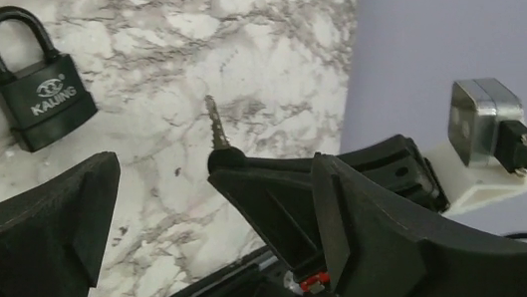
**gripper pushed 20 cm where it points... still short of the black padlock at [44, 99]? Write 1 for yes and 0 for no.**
0

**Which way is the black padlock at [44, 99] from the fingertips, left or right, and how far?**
left by 0.115 m

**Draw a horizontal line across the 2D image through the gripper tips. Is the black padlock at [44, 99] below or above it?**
above

